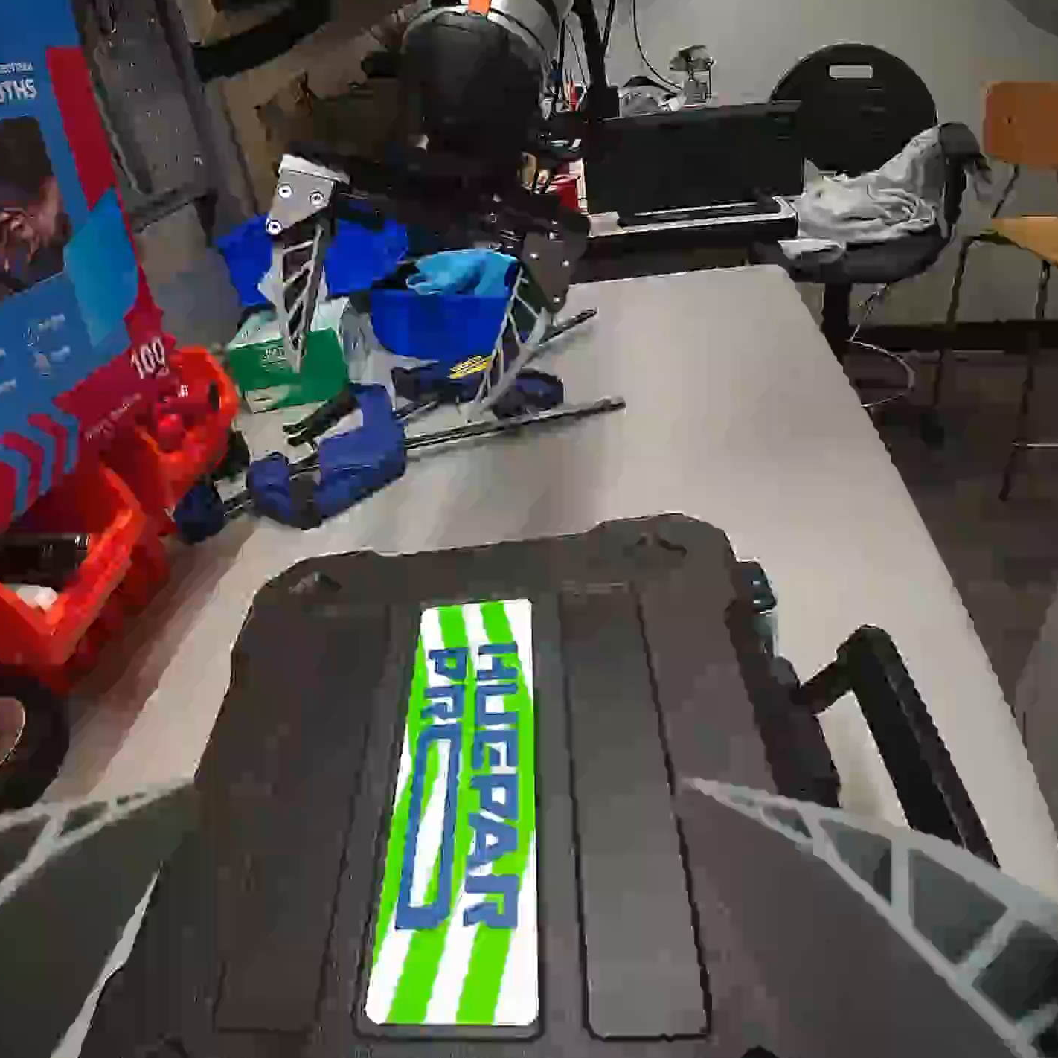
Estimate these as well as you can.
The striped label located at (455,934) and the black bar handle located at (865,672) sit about seventeen centimetres from each other.
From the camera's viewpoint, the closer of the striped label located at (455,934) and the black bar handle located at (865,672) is the striped label.
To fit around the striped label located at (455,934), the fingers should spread four centimetres.
